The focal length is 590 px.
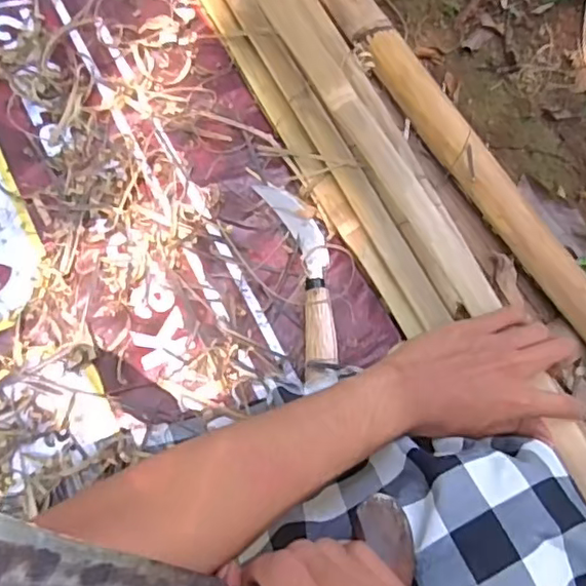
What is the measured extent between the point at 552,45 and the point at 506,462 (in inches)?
40.06

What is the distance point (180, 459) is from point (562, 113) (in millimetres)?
1061

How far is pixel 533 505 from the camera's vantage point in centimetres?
35.2

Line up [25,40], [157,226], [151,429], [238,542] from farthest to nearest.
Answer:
1. [25,40]
2. [157,226]
3. [151,429]
4. [238,542]

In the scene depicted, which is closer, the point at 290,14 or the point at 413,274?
the point at 413,274

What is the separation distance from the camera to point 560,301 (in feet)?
1.676

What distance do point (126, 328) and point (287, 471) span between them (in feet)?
0.815

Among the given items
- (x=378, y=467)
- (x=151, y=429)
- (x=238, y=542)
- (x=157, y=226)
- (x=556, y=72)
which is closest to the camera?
(x=238, y=542)

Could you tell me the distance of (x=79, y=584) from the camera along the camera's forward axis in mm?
219

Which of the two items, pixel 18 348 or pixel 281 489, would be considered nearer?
pixel 281 489

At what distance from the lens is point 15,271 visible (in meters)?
0.545

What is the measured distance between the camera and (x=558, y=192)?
103.7 cm

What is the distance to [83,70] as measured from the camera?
0.591 m

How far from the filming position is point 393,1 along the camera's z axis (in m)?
1.171

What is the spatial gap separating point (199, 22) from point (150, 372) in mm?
368

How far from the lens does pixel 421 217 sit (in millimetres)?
486

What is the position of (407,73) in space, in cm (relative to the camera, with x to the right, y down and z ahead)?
(11.5, -22.0, 58.5)

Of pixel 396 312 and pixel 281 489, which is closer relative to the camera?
pixel 281 489

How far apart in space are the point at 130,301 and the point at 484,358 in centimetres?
30.4

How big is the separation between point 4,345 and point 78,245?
0.106 metres

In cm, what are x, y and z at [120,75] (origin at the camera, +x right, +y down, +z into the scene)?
(-17.6, -22.3, 60.4)

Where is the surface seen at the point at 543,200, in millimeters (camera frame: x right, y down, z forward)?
(446, -164, 1042)

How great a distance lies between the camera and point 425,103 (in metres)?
0.574
